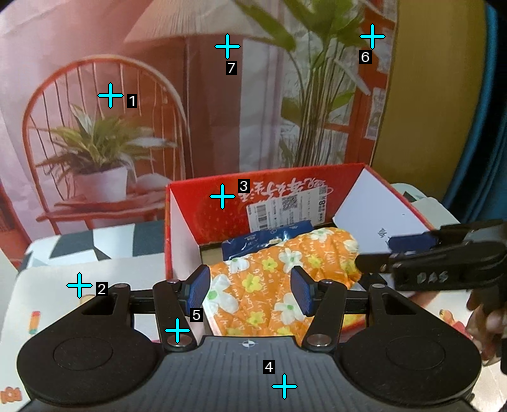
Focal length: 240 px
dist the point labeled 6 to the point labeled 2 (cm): 76.1
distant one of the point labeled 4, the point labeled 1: point labeled 1
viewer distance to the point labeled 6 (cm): 39.4
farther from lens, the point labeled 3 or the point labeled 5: point labeled 3
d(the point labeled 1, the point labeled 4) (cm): 48.6
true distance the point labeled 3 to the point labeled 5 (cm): 24.9
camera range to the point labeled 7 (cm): 36.7
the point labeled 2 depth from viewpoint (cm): 28.0
